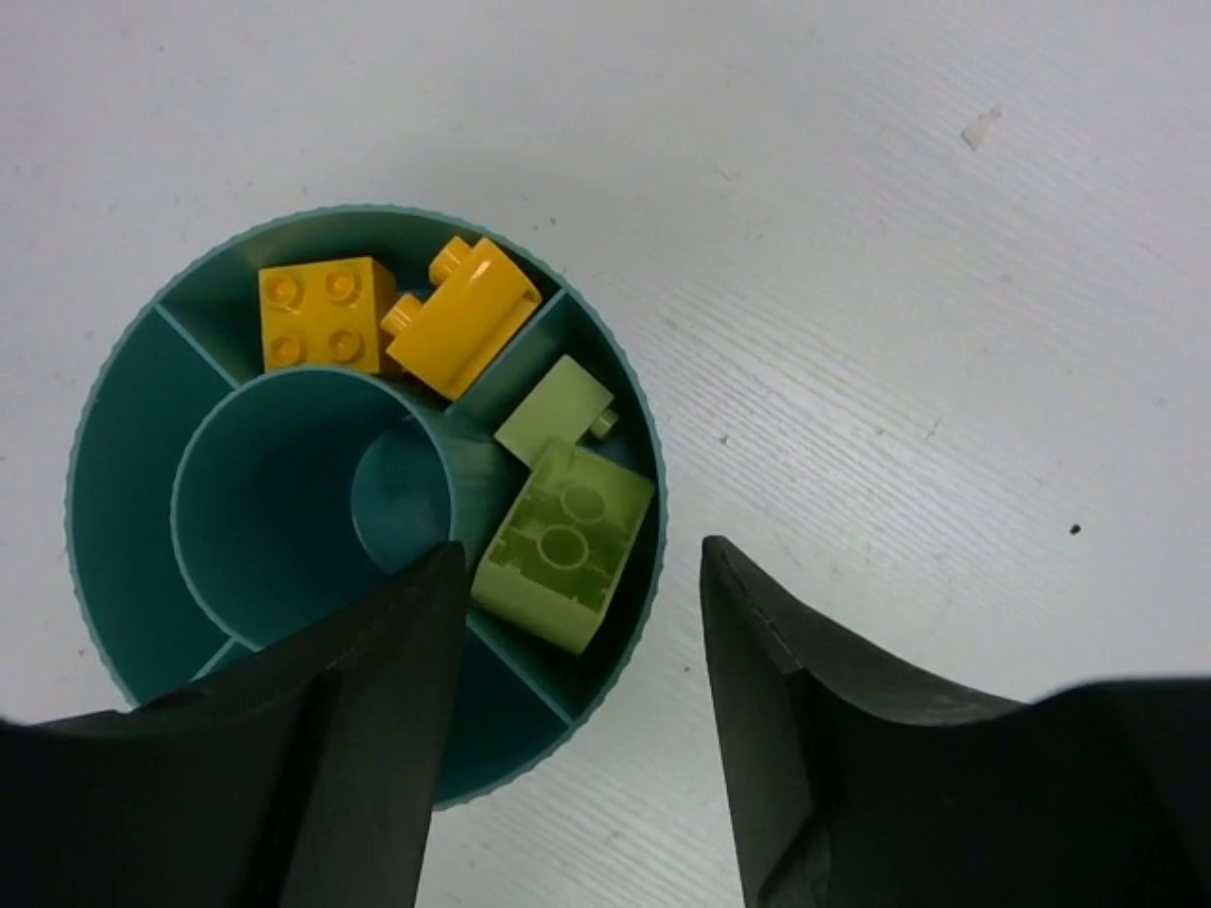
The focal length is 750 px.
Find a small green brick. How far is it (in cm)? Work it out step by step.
Position in the image: (557, 557)
Opposite edges: (523, 627), (606, 461)
Size in pixels = sqrt((606 - 523)^2 + (627 - 461)^2) = 186 px
True size ≈ 4.8 cm
Depth = focal length * true size / size in pixels = 750 * 4.8 / 186 = 19.4 cm
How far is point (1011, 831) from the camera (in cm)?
4.1
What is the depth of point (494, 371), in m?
0.179
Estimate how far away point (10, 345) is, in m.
0.285
